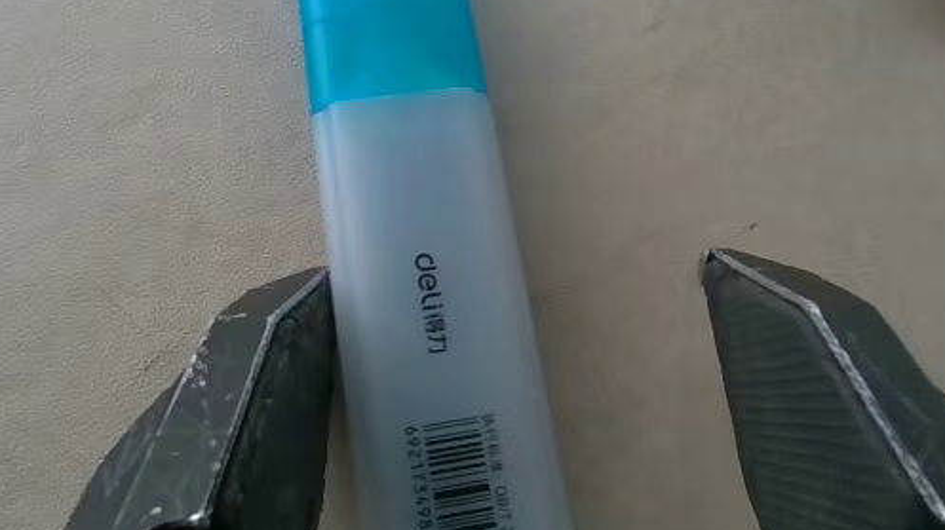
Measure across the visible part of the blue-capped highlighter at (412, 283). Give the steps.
Real size ≈ 2.4 cm
Edges: (332, 293), (521, 270)
Apparent size = √((521 − 332)² + (293 − 270)²) = 190 px
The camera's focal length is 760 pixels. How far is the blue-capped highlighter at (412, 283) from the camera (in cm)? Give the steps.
Depth = focal length × real size / apparent size = 760 × 2.4 / 190 = 9.6 cm
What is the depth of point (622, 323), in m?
0.11
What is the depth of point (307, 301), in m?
0.09
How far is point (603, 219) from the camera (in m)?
0.11
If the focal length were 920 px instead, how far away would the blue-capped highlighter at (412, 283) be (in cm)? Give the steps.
Depth = focal length × real size / apparent size = 920 × 2.4 / 190 = 11.6 cm
